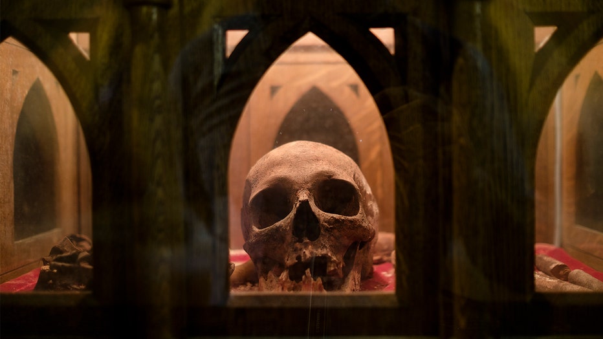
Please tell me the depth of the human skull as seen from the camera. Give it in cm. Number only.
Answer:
73.1
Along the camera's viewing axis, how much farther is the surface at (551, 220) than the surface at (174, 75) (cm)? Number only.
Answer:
25.3
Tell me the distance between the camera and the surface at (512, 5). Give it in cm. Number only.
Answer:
55.3
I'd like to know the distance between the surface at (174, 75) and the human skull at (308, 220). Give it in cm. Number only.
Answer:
24.1
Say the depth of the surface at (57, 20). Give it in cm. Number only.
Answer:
56.7
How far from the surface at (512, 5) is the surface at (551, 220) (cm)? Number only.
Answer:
33.9
